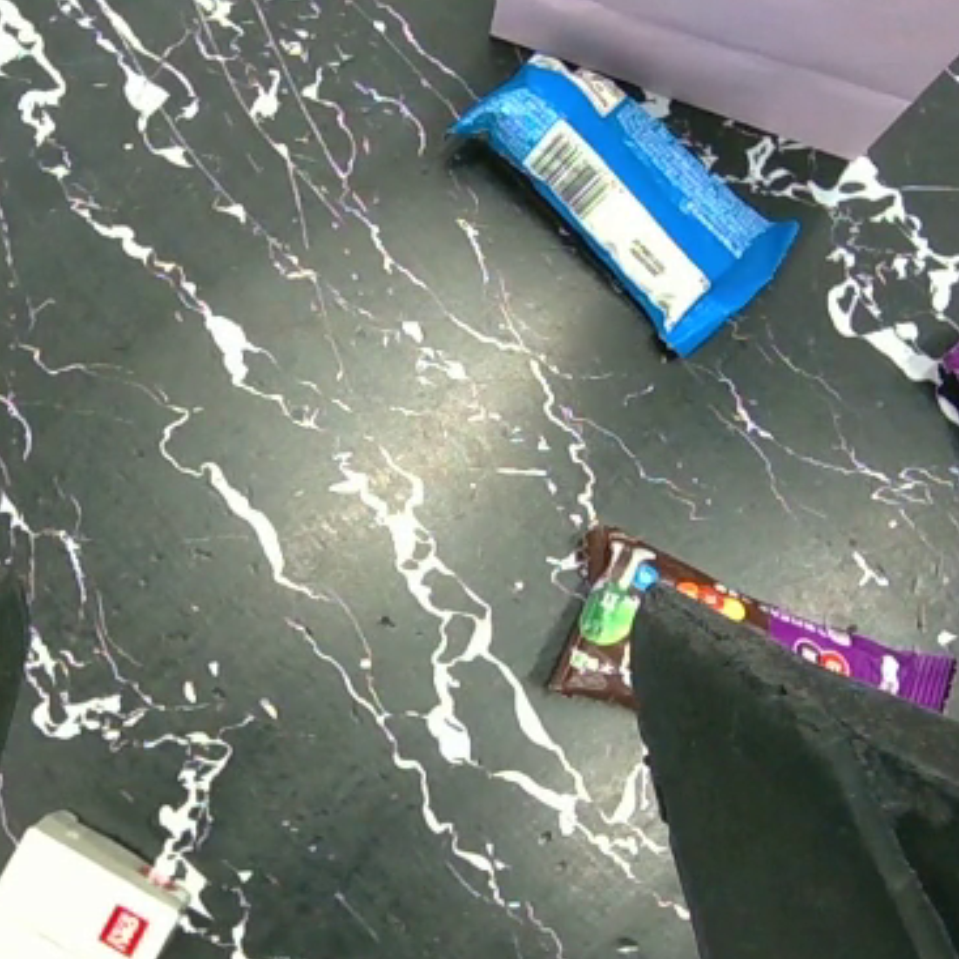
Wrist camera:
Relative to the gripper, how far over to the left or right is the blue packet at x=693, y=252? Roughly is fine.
129 mm to the right
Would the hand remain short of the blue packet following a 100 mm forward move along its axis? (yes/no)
Yes
